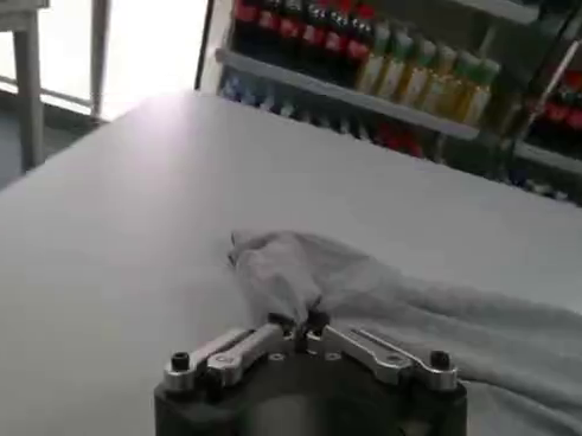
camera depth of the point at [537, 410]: 0.22 m.
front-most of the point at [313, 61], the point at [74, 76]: The point at [313, 61].
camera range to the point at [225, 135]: 0.46 m.
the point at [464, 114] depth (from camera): 1.30 m.
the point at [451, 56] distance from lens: 1.23 m.
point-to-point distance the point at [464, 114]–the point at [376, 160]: 0.92 m.
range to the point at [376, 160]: 0.53 m.
